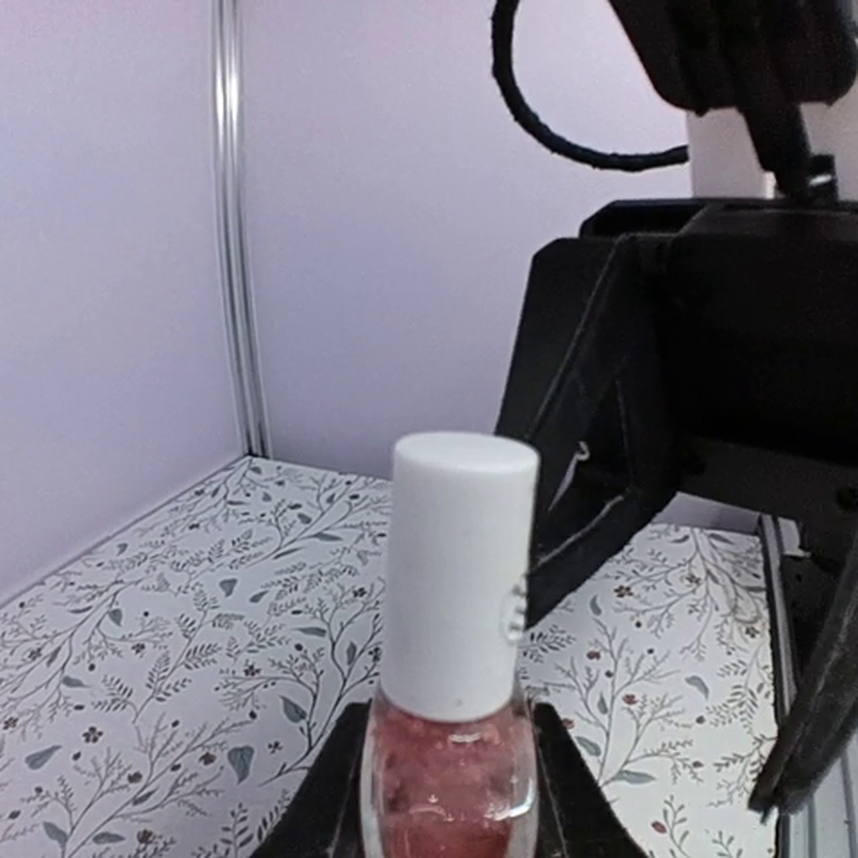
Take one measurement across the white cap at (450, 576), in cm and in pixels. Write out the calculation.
Physical size ~ 1.5 cm
Opposite edges: (386, 572), (525, 582)
Size in the image = sqrt((525 - 386)**2 + (582 - 572)**2) = 139 px
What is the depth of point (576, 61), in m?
0.578
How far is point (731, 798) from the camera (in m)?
0.316
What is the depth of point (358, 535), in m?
0.657
